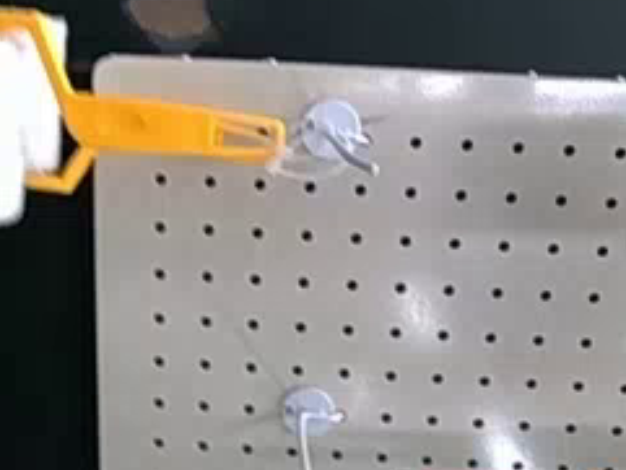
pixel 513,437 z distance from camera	377 millimeters.
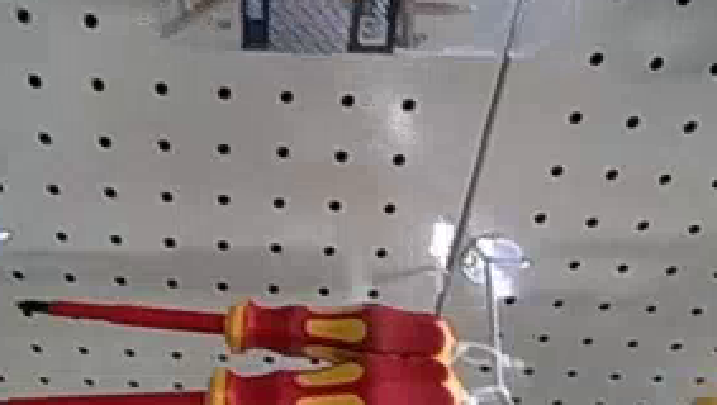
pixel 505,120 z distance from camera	274 millimeters.
